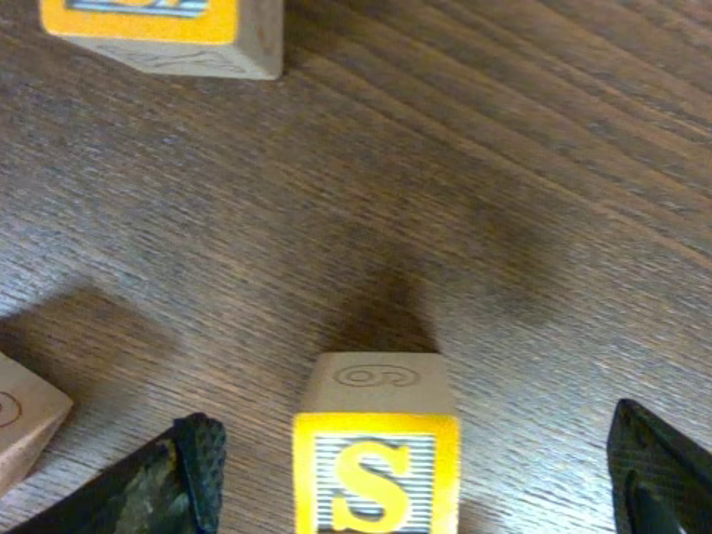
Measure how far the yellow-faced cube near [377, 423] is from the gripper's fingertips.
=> 0.4 inches.
